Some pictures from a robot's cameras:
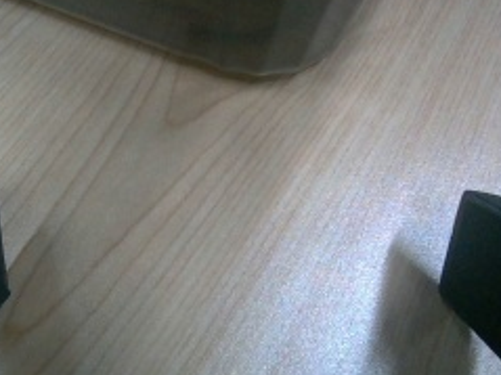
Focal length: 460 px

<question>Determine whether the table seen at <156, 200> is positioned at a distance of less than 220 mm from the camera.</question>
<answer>yep</answer>
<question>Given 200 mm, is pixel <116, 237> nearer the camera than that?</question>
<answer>yep</answer>
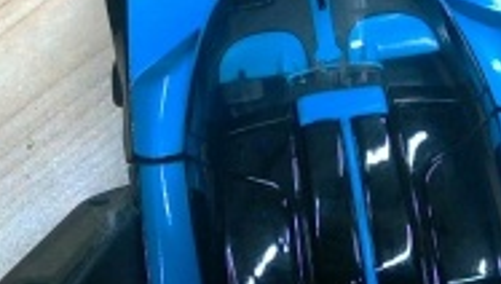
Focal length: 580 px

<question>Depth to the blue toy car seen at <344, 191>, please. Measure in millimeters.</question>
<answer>69 mm</answer>
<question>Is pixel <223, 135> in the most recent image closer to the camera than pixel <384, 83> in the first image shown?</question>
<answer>yep</answer>
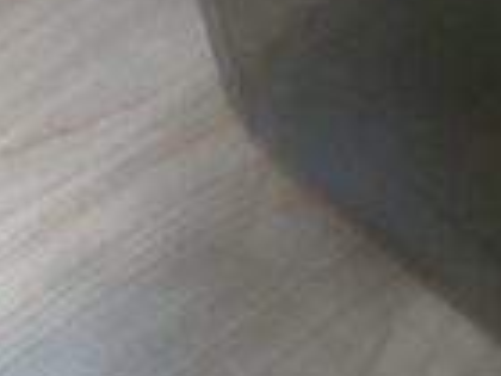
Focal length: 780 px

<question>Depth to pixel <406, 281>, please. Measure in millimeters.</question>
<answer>165 mm</answer>
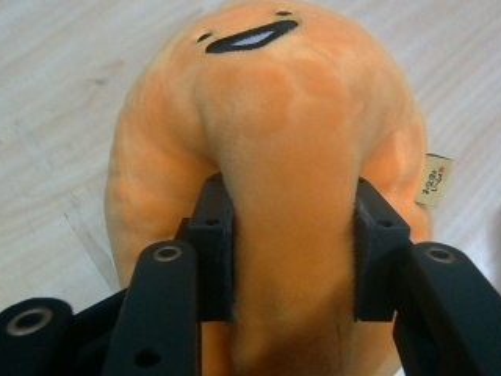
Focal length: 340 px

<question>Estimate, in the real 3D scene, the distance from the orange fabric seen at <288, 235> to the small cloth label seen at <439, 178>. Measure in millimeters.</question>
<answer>137 mm</answer>
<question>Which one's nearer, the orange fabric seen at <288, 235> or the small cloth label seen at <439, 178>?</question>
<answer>the orange fabric</answer>
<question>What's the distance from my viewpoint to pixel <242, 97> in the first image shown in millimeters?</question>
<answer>119 mm</answer>
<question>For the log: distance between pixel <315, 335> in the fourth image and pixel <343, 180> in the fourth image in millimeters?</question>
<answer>38 mm</answer>
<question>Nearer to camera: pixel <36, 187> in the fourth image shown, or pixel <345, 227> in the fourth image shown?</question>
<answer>pixel <345, 227> in the fourth image shown</answer>
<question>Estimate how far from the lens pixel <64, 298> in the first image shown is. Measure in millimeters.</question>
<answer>90 mm</answer>
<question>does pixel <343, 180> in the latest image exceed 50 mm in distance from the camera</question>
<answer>yep</answer>
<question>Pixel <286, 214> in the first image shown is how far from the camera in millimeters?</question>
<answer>107 mm</answer>
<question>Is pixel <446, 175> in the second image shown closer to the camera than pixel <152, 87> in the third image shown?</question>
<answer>yep</answer>
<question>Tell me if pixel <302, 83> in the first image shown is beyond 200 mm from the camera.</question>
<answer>nope</answer>
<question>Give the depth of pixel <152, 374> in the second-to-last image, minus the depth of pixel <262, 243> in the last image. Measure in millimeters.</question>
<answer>77 mm</answer>
